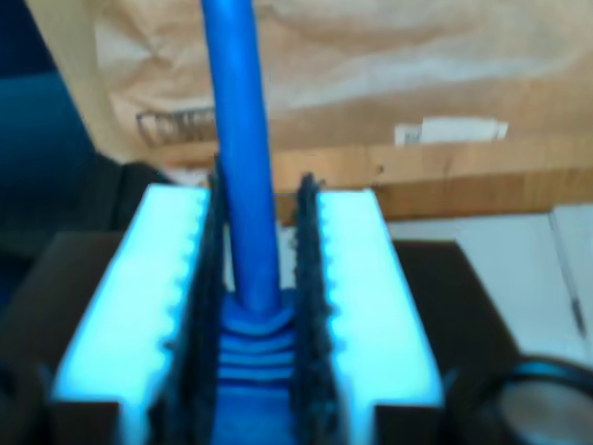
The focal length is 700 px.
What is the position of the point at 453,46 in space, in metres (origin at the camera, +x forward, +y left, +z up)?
(0.434, -0.096, 0.108)

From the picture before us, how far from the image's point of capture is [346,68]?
448mm

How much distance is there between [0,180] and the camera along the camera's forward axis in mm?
978

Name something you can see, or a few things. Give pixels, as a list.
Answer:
- cable [241, 108]

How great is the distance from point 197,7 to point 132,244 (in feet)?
1.152

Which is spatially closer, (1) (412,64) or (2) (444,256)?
(2) (444,256)

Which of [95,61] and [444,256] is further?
[95,61]

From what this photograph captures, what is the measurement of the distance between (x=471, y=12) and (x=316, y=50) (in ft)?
0.310

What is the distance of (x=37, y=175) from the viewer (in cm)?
98.6

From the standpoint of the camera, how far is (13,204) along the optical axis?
95.2 centimetres

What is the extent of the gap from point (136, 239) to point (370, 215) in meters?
0.033

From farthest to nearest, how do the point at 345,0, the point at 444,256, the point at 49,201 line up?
the point at 49,201 > the point at 345,0 > the point at 444,256

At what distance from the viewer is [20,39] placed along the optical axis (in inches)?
20.06

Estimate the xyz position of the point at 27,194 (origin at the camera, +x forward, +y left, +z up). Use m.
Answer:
(0.962, 0.370, 0.038)

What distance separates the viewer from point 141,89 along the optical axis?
0.458 m

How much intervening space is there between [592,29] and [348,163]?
0.272m

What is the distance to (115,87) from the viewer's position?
460 mm

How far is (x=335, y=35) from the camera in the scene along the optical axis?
1.420ft
